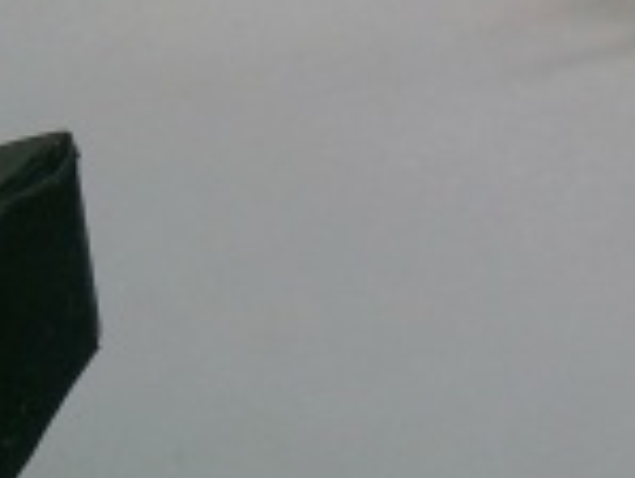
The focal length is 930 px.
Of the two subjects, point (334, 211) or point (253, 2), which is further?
point (253, 2)

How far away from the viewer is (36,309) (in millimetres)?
84

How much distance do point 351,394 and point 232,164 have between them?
10.1 centimetres

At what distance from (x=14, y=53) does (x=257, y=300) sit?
16.1 centimetres

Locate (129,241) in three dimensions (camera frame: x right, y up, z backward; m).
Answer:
(-0.050, 0.000, -0.266)

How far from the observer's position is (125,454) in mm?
210

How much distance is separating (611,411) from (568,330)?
0.090 ft

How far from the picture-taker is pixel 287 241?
10.49 inches

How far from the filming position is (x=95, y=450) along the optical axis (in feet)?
0.692

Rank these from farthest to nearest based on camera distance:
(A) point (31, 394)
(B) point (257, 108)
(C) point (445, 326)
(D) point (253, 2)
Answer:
1. (D) point (253, 2)
2. (B) point (257, 108)
3. (C) point (445, 326)
4. (A) point (31, 394)

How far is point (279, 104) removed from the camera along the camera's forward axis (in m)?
0.324

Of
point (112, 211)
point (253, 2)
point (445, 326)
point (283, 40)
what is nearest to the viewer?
point (445, 326)

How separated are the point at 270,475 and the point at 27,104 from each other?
172mm

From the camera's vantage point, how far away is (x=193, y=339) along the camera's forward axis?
0.778 feet

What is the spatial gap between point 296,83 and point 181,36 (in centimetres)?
5.6

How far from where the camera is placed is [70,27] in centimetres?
36.6

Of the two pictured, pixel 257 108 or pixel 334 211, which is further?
pixel 257 108

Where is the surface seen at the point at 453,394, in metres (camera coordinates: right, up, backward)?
(0.033, -0.037, -0.222)

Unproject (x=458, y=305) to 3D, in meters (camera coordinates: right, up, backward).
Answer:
(0.038, -0.017, -0.247)

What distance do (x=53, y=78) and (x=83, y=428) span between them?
0.522 ft

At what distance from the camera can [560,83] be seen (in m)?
0.341

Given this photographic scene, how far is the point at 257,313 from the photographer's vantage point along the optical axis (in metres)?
0.244

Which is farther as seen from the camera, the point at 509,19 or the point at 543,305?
the point at 509,19
